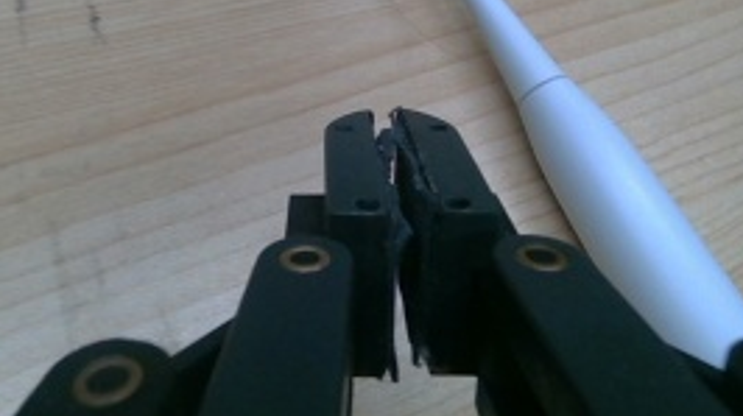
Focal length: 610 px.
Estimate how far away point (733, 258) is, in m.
0.167
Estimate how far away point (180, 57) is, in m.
0.183
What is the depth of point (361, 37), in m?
0.193
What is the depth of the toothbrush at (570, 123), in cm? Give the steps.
Real size ≈ 2.1 cm
Edge pixels: (534, 150), (597, 104)
Apparent size = sqrt((597 - 534)^2 + (150 - 104)^2) = 78 px
Depth = focal length * real size / apparent size = 610 * 2.1 / 78 = 16.4 cm
